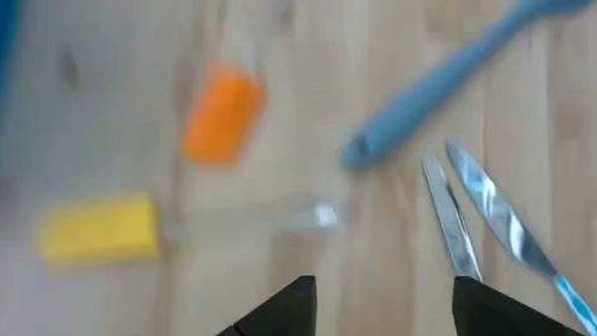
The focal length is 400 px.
[request] In this image, how far are the gripper's fingertips from the blue handle at (375, 142) in centimetres? No need to be exact. Say it as you would aloud.
[reply] Fourteen centimetres.
